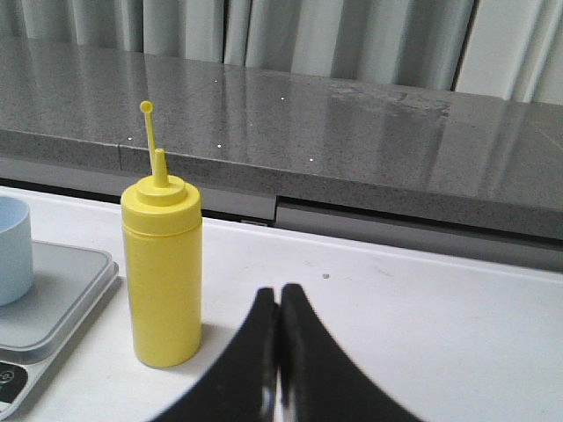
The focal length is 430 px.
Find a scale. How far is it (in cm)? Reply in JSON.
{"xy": [73, 276], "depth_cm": 43.7}
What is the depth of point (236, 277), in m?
0.517
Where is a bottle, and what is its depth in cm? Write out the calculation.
Location: (161, 206)
Opposite edges: (123, 235), (200, 232)
Size in pixels = sqrt((200 - 123)^2 + (235 - 232)^2) = 77 px
True size ≈ 5.9 cm
Distance = focal length * true size / size in pixels = 430 * 5.9 / 77 = 32.9 cm
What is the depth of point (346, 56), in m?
1.119
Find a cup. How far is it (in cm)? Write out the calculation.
Location: (16, 255)
Opposite edges: (17, 199), (17, 299)
Size in pixels = 299 - 199 = 100 px
True size ≈ 9.1 cm
Distance = focal length * true size / size in pixels = 430 * 9.1 / 100 = 39.1 cm
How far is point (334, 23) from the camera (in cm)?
106.5
